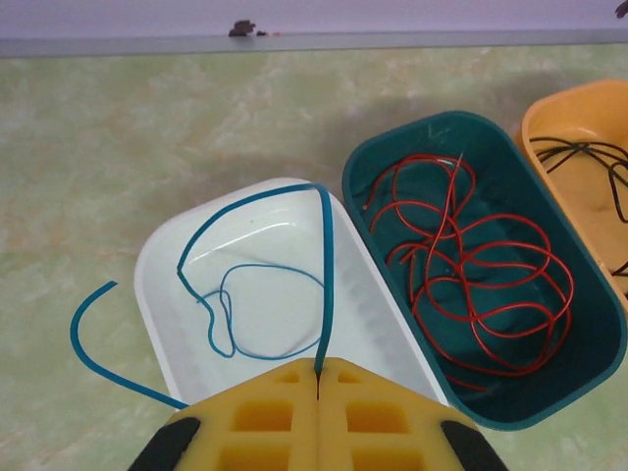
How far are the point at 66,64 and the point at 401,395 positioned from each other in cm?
46.5

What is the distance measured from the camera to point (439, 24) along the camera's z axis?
467 millimetres

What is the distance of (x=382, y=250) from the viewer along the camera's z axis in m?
0.358

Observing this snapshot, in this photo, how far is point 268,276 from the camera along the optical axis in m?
0.338

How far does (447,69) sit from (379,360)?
0.334m

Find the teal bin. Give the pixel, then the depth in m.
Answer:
(422, 122), 0.334 m

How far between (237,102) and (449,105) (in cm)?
23.1

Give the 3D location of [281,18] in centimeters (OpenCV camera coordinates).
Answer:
(-3.7, -24.4, 43.1)

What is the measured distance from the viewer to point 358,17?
444 millimetres

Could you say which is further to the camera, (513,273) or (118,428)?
(513,273)

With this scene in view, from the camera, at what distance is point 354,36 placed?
452 mm

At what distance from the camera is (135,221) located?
1.135 ft

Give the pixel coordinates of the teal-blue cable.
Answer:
[329, 276]

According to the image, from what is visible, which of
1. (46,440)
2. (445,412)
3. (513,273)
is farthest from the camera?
(513,273)

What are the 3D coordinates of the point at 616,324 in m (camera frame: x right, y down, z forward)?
(0.234, 0.069, 0.295)

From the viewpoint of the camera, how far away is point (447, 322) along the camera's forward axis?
1.124 feet

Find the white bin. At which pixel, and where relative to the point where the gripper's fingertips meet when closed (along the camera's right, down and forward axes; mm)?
[383, 314], offset (51, 30, 198)

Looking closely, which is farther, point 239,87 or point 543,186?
point 239,87

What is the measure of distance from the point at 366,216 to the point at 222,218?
0.135 metres

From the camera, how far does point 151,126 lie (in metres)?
0.378

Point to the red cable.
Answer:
[461,257]
